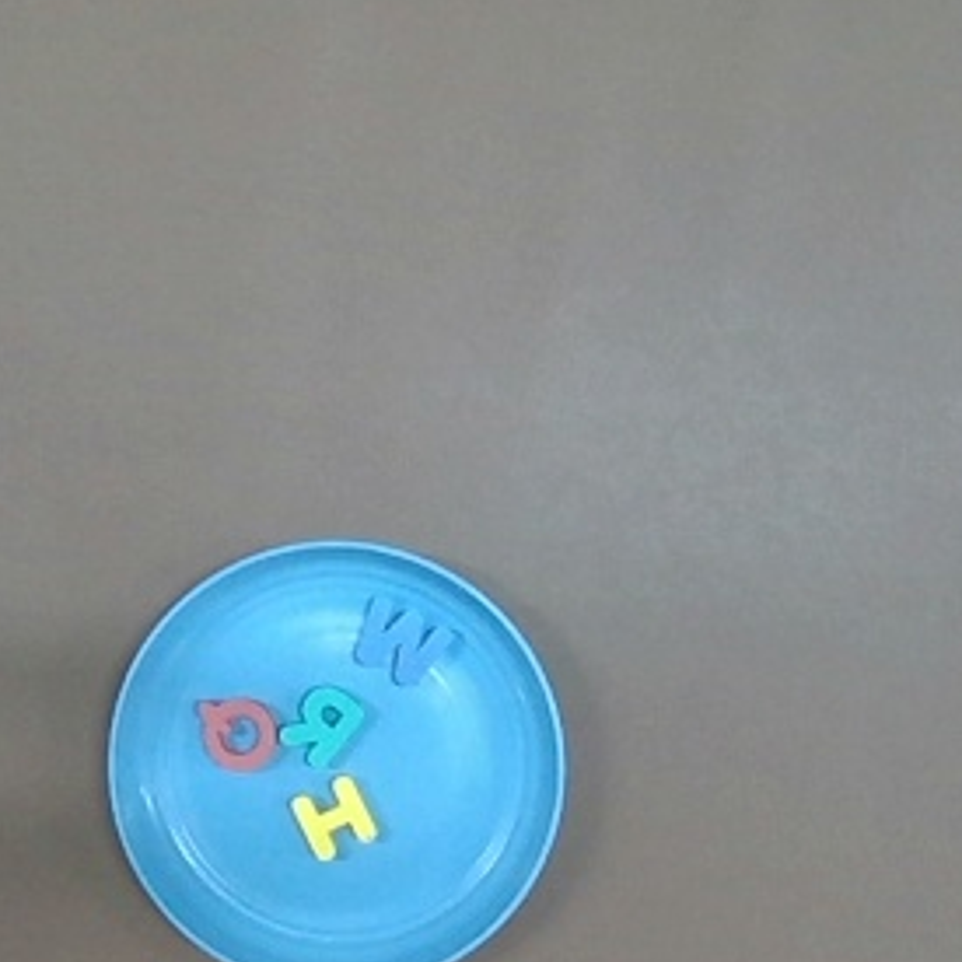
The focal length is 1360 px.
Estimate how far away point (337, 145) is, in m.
0.589
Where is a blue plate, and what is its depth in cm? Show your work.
Pixel: (337, 750)
Edges: (110, 767), (564, 767)
Size in pixels = 564 − 110 = 454 px
Real size ≈ 19.8 cm
Depth = focal length × real size ÷ size in pixels = 1360 × 19.8 ÷ 454 = 59.3 cm
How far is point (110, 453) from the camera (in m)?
0.602
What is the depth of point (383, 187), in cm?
59.0
